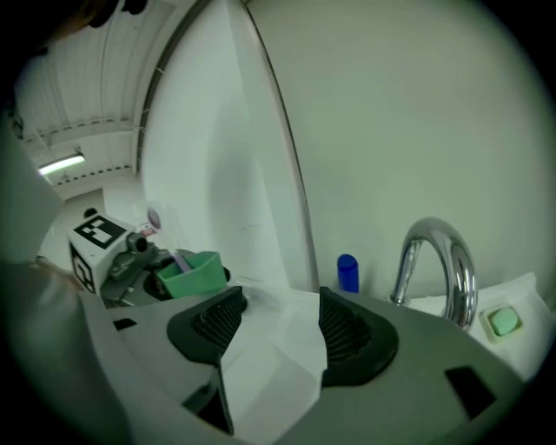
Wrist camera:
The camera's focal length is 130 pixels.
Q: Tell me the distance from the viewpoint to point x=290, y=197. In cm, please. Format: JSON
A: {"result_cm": 41}
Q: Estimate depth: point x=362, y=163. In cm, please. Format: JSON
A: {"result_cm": 31}
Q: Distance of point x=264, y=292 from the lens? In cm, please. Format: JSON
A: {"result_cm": 39}
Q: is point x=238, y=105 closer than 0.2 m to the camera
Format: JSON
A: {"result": false}
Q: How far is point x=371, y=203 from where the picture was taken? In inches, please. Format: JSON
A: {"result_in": 13}
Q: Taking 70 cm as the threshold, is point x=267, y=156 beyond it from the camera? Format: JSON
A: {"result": false}
